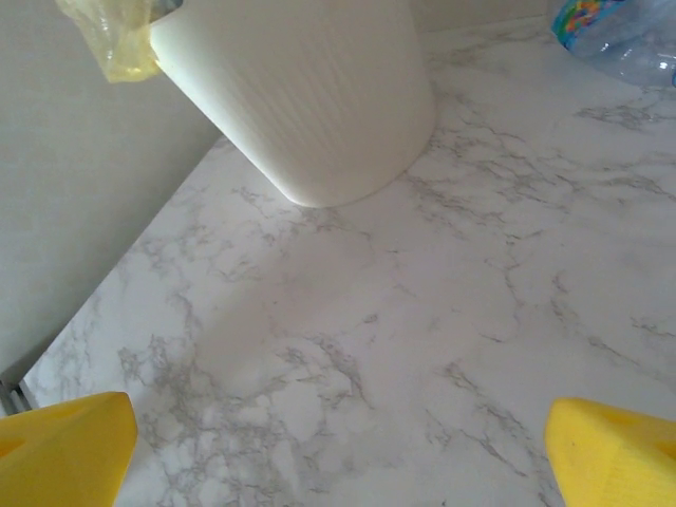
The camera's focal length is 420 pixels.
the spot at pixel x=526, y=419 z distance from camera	26.7 centimetres
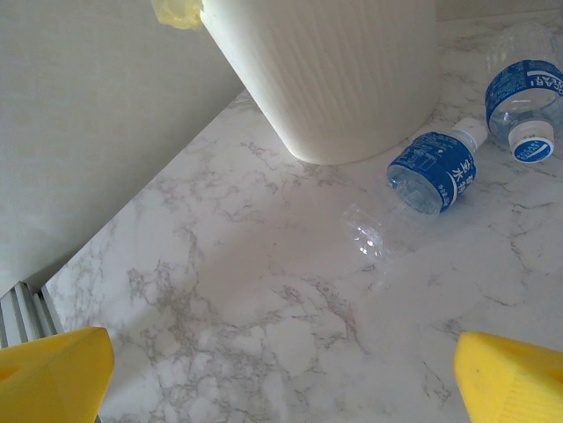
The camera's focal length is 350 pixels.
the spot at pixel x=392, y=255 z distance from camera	31.9 centimetres
